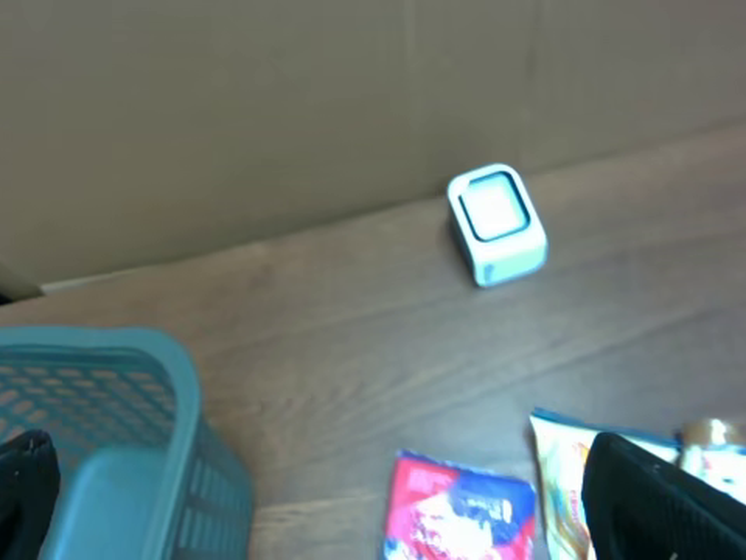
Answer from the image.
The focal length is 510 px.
Can you tell me if the red packet at (460, 511) is right or left of the grey basket at (98, 386) in this shot? Answer: right
To head to the red packet at (460, 511), should the grey basket at (98, 386) move down or up in the image? Answer: down
